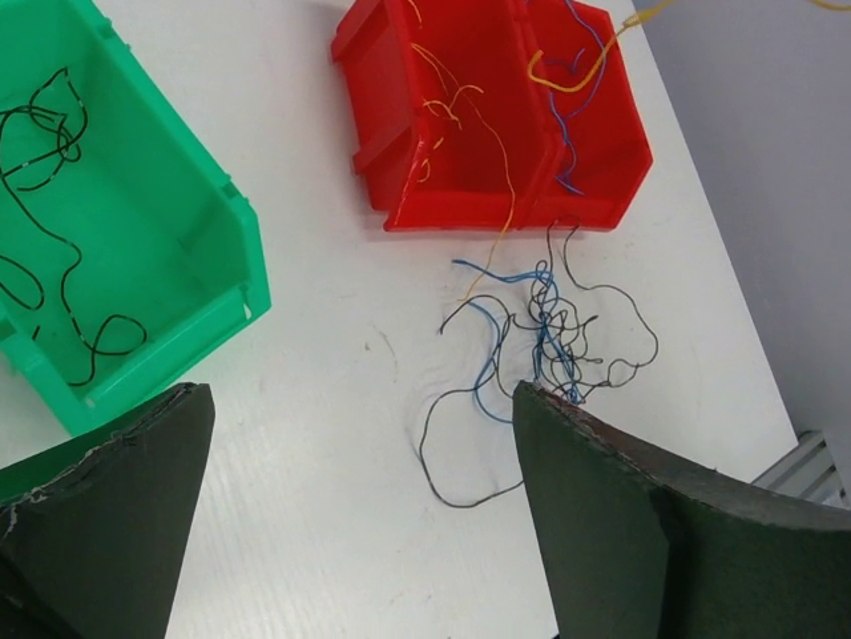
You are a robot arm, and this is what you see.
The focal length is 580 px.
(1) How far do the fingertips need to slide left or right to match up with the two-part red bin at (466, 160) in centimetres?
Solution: 7.8 cm right
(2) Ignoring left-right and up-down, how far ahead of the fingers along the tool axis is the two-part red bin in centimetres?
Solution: 30.8 cm
